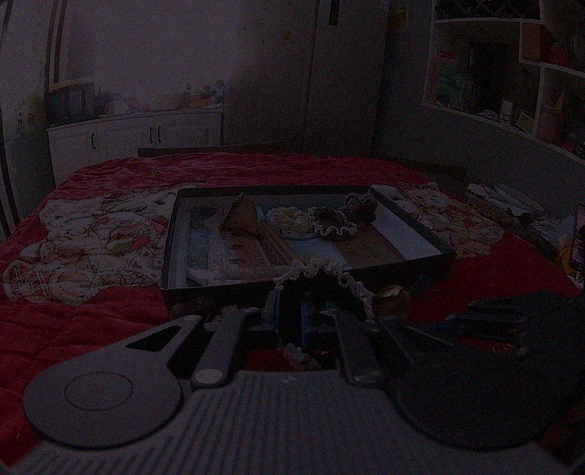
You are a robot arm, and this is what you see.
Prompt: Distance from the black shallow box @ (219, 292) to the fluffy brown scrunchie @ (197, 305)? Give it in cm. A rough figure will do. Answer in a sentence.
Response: The fluffy brown scrunchie @ (197, 305) and the black shallow box @ (219, 292) sit about 2 cm from each other.

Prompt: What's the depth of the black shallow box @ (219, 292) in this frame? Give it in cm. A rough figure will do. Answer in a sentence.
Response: Relative to the camera, the black shallow box @ (219, 292) sits at a depth of 20 cm.

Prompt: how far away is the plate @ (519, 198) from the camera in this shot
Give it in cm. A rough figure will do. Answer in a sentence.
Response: The camera sees the plate @ (519, 198) at a depth of 67 cm.

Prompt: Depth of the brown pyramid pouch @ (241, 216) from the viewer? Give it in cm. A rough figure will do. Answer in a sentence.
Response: The brown pyramid pouch @ (241, 216) has a depth from the camera of 33 cm.

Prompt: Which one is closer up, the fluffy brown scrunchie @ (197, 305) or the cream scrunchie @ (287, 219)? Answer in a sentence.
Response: Looking at the fluffy brown scrunchie @ (197, 305) and the cream scrunchie @ (287, 219), what sits nearer the lens is the fluffy brown scrunchie.

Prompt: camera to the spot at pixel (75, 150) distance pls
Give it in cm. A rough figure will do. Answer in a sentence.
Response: From the viewpoint of this photo, the spot at pixel (75, 150) is 141 cm away.

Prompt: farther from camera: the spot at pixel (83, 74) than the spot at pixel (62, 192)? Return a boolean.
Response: True

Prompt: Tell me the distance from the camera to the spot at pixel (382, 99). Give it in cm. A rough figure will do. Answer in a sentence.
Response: In camera coordinates, the spot at pixel (382, 99) has a depth of 154 cm.

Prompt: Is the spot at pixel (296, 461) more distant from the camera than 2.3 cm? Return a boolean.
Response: True

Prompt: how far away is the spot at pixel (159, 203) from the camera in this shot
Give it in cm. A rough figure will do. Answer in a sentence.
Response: The camera sees the spot at pixel (159, 203) at a depth of 40 cm.

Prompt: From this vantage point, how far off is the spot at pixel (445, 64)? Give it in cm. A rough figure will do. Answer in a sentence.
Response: The depth of the spot at pixel (445, 64) is 101 cm.

